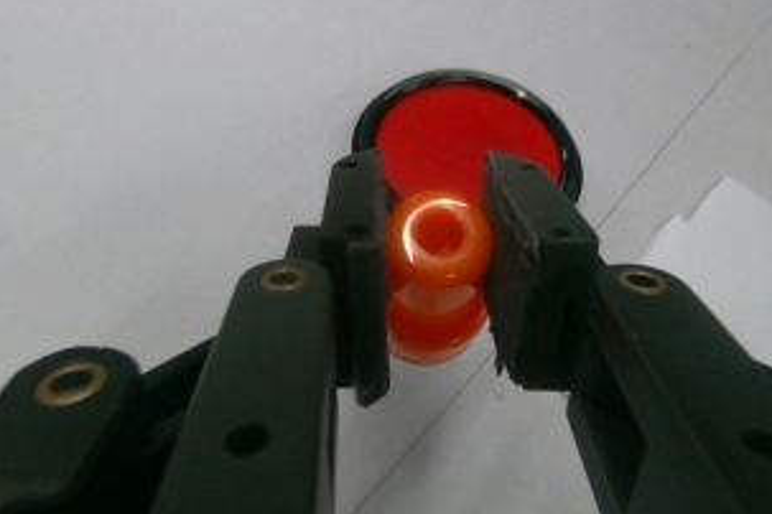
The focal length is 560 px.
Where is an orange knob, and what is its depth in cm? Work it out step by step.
Location: (436, 225)
Opposite edges: (439, 192), (439, 362)
Apparent size = 362 - 192 = 170 px
Actual size ≈ 3.4 cm
Depth = focal length · actual size / apparent size = 560 · 3.4 / 170 = 11.2 cm
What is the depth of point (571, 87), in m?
0.199
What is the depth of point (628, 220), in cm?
17.1
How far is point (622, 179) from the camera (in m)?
0.179
